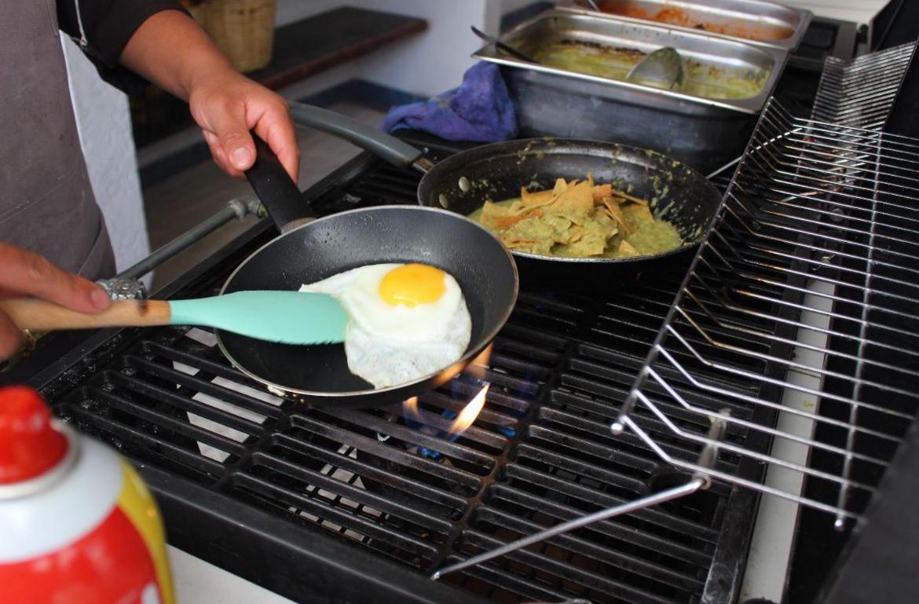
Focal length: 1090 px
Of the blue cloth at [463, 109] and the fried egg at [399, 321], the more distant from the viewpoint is the blue cloth.
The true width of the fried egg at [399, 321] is 13 centimeters.
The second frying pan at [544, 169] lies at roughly 106 centimeters from the camera.
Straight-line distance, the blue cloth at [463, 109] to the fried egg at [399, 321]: 38 centimeters.
